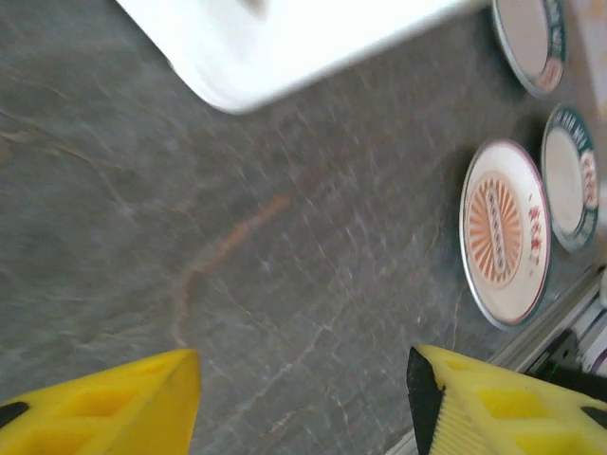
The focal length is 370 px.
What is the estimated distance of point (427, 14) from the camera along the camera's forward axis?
10.9 cm

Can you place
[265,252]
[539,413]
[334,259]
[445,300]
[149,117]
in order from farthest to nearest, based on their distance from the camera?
[445,300] > [334,259] > [265,252] > [149,117] > [539,413]

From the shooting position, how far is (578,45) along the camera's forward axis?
54.7cm

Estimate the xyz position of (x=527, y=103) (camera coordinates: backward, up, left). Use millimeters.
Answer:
(-432, 146, -268)

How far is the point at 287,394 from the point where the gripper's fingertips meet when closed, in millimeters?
139

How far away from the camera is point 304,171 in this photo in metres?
0.233

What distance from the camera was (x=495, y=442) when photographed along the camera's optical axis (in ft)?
0.177

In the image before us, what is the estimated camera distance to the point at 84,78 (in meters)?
0.164

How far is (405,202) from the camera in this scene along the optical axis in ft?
0.951

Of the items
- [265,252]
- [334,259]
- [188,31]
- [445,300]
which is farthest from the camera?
[445,300]

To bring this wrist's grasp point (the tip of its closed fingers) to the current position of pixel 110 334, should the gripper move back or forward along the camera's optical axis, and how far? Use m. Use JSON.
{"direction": "forward", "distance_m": 0.071}

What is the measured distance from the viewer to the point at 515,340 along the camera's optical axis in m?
0.385

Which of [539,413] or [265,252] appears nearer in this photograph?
[539,413]

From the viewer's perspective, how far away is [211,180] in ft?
0.643

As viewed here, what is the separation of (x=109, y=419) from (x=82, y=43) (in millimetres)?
166

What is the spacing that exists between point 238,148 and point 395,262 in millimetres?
146

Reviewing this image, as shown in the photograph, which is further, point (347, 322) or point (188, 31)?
point (347, 322)

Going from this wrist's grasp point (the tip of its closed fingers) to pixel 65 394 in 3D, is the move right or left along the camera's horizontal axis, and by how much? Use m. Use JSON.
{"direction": "left", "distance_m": 0.044}

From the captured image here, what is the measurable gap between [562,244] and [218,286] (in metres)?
0.439

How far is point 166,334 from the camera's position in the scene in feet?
0.586

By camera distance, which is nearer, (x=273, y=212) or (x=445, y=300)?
(x=273, y=212)

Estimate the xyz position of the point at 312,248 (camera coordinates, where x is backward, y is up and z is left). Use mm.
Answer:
(-234, -13, -8)

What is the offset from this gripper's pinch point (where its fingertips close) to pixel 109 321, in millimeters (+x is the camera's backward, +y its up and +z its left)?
(-71, -7, 85)

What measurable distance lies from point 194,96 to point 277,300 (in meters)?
0.120

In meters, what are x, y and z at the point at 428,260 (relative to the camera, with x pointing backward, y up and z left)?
(-0.303, -0.026, -0.105)

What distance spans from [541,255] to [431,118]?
0.210 m

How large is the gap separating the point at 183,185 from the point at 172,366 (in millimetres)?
124
